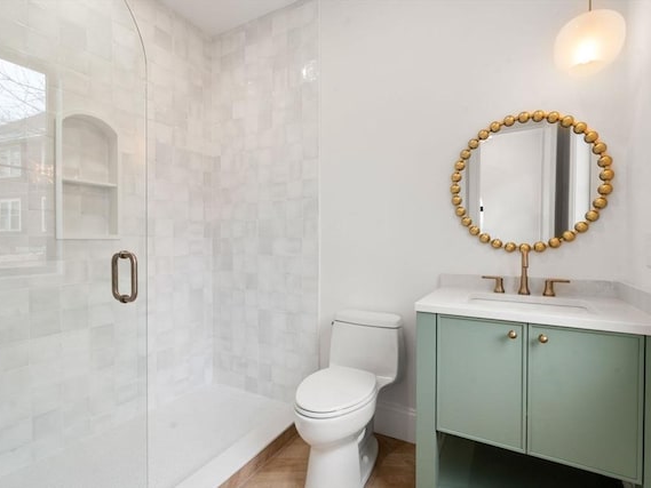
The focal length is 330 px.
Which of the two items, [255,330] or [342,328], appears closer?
[342,328]

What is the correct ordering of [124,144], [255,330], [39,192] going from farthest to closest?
[255,330] > [124,144] > [39,192]

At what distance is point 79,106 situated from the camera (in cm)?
167

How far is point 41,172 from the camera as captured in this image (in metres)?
1.53

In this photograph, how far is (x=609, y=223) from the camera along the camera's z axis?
4.57 feet

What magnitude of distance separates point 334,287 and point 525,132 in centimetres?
134

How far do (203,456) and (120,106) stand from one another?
6.36ft

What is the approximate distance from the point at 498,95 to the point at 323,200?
1.12m

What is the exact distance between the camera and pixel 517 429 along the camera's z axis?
117 centimetres

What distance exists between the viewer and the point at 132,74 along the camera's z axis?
1912 mm

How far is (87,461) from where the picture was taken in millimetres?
1637

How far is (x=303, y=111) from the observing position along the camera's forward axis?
2.16 meters

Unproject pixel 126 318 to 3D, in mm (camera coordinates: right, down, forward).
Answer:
(-1103, 413, 1869)

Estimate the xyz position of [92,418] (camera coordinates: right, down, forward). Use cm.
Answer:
(-122, 92, 177)

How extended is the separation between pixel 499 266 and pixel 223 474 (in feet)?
5.38

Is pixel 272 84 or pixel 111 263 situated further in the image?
pixel 272 84

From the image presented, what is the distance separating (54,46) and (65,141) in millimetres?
428

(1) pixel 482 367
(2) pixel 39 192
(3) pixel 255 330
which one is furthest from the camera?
(3) pixel 255 330

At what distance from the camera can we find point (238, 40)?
2.43 meters

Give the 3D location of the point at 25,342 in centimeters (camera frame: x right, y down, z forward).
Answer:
(-135, 44, 154)

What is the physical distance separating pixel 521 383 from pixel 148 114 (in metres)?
2.46

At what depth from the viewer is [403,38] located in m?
1.84

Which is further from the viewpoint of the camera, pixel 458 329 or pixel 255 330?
pixel 255 330
